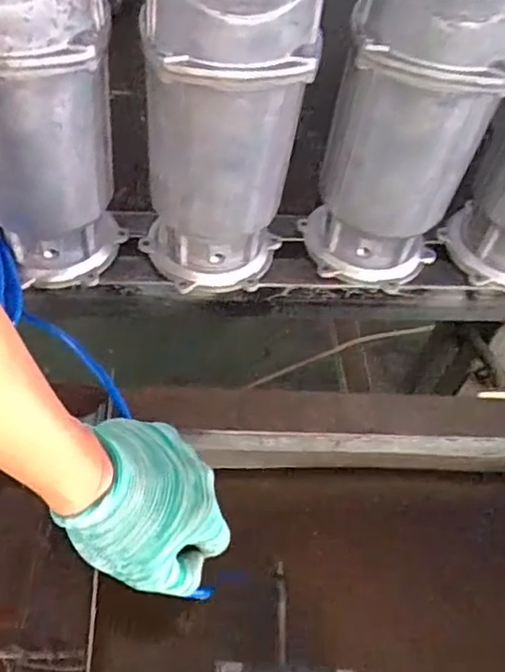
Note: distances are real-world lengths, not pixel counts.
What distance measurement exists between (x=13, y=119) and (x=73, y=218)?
0.102m

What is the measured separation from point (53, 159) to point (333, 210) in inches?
10.64

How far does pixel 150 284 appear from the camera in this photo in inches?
23.97

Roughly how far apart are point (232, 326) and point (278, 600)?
276 millimetres

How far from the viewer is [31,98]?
422 mm

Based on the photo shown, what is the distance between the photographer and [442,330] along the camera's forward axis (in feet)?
2.809

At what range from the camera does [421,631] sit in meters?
0.631

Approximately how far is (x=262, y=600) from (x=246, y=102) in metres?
0.440

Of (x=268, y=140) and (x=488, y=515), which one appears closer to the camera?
(x=268, y=140)

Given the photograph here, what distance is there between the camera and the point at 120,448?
41.8 centimetres

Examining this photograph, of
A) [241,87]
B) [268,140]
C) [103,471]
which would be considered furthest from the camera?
[268,140]

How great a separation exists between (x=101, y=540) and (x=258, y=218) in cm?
29.3

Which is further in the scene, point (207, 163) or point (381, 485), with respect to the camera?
point (381, 485)

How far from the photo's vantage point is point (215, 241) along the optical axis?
0.568m

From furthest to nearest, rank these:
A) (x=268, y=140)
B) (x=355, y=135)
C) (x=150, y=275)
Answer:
(x=150, y=275) → (x=355, y=135) → (x=268, y=140)

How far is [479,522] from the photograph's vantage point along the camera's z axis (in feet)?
2.034

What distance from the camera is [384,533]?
2.105 feet

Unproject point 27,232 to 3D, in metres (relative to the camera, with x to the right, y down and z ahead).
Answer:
(-0.202, -0.093, 0.543)

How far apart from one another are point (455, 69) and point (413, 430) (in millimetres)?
290

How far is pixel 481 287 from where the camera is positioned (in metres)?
0.655

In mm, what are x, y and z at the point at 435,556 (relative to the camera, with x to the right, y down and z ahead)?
(177, 215, 632)

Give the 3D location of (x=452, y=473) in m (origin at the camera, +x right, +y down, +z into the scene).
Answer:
(0.191, 0.132, 0.622)
